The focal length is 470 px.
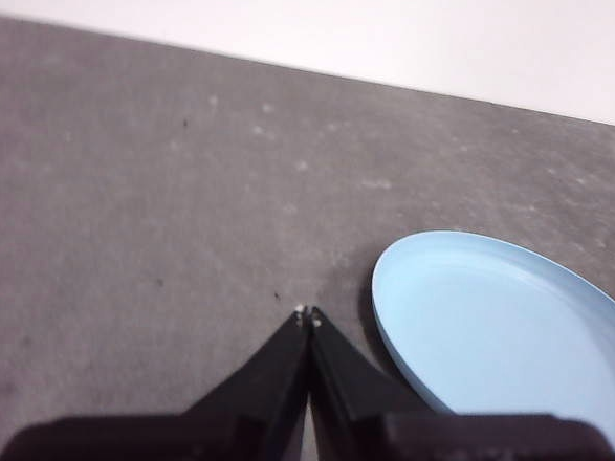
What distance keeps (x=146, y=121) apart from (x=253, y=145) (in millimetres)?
108

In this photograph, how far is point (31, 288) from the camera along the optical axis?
0.27 metres

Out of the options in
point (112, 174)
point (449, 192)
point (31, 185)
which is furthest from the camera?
point (449, 192)

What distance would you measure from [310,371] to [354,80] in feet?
2.38

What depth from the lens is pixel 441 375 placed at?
28.3 centimetres

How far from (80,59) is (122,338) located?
1.463ft

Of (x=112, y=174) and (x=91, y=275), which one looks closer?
(x=91, y=275)

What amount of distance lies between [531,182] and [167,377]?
50.9 cm

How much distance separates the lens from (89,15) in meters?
0.67

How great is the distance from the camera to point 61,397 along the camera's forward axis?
22.2 cm

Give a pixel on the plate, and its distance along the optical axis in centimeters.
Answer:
[509, 336], 32.8 centimeters

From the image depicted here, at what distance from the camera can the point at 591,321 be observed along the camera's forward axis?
361 mm

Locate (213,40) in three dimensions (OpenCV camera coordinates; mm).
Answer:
(-142, -288, 720)

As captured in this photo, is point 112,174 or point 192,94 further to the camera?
point 192,94

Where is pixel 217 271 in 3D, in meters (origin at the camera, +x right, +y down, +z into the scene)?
(-0.060, 0.028, 0.317)

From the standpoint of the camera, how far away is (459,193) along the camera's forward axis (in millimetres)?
513

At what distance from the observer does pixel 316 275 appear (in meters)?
0.34

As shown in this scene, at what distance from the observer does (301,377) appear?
0.11m
